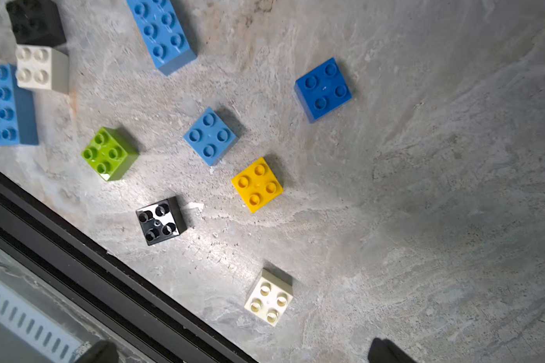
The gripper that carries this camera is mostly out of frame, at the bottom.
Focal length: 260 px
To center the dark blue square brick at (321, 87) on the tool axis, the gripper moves 6.1 centimeters right and 7.2 centimeters up.
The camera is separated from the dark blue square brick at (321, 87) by 20.1 centimeters.
